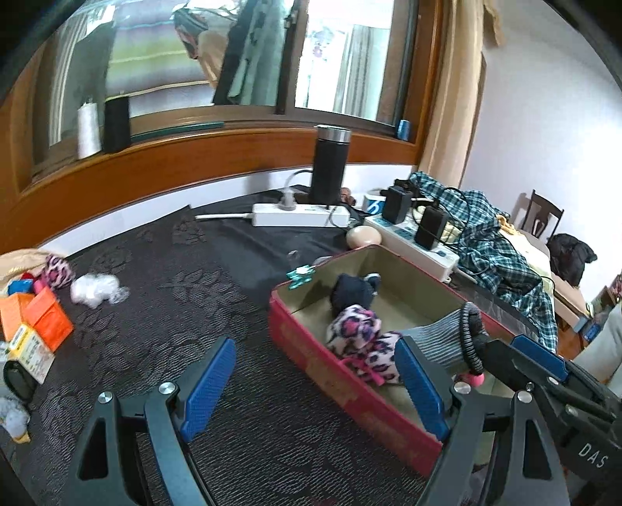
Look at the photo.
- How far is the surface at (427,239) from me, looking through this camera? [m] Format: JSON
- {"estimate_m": 0.371}
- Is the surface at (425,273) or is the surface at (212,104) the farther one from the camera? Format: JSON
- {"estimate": "surface at (212,104)"}
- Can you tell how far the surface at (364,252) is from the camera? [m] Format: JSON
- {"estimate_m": 0.313}
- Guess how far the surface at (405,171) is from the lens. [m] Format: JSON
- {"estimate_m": 1.097}
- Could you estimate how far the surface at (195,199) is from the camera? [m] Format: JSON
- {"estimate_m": 0.474}
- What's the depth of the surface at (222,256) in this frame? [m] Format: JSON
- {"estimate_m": 0.344}
